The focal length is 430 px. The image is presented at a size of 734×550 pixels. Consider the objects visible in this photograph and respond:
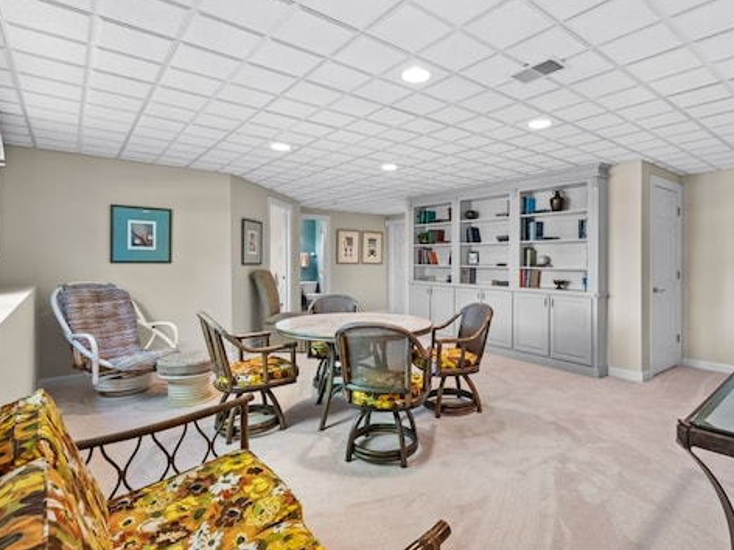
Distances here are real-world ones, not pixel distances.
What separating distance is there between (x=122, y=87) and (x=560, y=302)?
4.53m

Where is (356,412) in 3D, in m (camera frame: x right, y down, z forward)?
(-0.07, 1.11, 3.54)

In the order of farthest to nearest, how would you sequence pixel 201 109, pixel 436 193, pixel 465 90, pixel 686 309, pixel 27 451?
pixel 436 193 > pixel 686 309 > pixel 201 109 > pixel 465 90 > pixel 27 451

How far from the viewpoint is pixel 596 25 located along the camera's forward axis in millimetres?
1793

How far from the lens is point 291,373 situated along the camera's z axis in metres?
3.20

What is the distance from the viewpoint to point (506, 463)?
2583 mm

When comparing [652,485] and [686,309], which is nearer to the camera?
[652,485]

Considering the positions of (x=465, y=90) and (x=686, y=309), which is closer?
(x=465, y=90)

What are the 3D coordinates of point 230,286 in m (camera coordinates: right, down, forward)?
(-1.62, 0.13, 5.36)

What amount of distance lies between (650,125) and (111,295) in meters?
5.01

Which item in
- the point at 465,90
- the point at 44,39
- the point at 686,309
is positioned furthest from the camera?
the point at 686,309

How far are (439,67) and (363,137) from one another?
56.1 inches

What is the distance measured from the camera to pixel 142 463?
2.71m

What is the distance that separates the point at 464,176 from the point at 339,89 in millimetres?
2875

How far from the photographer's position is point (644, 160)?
163 inches

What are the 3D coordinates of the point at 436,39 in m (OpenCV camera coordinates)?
(0.33, -1.13, 1.98)

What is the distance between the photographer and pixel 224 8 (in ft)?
5.95

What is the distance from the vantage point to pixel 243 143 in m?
3.91

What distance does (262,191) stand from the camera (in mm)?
6238

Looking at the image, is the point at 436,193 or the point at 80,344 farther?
the point at 436,193

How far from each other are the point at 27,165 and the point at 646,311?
20.7 ft

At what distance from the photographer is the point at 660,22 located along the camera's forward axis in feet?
5.72

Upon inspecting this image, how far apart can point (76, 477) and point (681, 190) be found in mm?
5919
